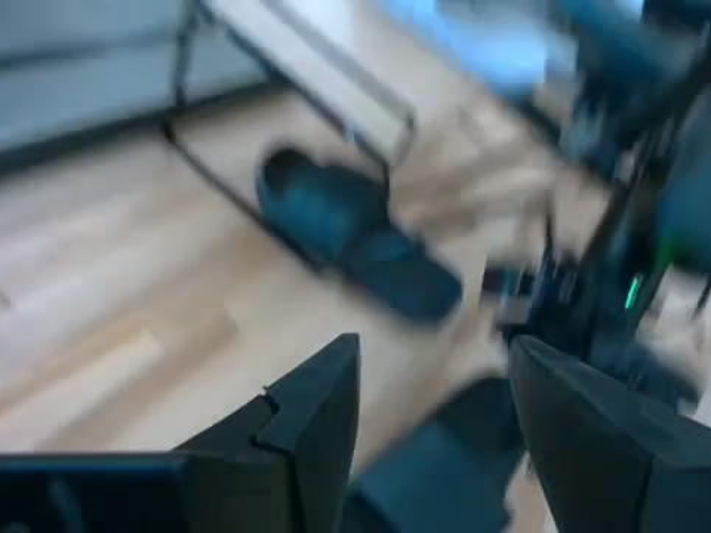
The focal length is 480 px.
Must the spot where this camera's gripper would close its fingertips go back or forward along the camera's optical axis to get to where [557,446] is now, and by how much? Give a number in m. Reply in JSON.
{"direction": "back", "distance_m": 0.028}

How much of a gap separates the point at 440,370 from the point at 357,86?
0.807 feet

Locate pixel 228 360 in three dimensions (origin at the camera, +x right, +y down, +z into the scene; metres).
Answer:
(-0.095, 0.071, 0.370)

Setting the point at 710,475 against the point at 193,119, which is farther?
the point at 193,119

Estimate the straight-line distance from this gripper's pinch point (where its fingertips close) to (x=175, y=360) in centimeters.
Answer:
29.5

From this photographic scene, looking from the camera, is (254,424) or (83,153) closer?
(254,424)

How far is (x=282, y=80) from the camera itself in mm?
349

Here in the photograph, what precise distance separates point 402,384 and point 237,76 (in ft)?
1.24

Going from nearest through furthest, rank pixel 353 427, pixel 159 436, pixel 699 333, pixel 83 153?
pixel 353 427 < pixel 159 436 < pixel 83 153 < pixel 699 333

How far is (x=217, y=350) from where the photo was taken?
372mm

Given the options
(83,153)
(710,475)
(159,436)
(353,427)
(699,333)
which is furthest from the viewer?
(699,333)

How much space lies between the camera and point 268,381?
1.219 ft

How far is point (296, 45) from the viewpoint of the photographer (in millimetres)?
354

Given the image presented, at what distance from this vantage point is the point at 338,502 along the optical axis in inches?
3.33

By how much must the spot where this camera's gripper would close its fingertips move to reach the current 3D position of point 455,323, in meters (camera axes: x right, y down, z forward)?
(0.077, 0.035, 0.346)

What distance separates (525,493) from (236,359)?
0.852 feet

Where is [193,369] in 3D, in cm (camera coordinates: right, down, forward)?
(-11.8, 7.5, 35.9)

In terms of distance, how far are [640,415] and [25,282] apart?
0.39m

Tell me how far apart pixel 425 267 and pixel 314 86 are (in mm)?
203

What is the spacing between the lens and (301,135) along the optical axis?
0.54 meters

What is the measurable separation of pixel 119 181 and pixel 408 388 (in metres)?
0.30

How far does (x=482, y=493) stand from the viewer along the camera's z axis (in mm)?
315

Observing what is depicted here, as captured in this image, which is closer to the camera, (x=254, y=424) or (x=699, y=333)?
(x=254, y=424)

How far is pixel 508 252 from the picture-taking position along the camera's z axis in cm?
55.7

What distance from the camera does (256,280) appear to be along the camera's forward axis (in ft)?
1.36

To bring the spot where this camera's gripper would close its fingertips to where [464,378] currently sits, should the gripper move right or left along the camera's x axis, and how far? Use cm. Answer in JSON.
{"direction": "right", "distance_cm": 7.9}

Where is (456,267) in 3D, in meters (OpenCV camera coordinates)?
(0.108, 0.001, 0.502)
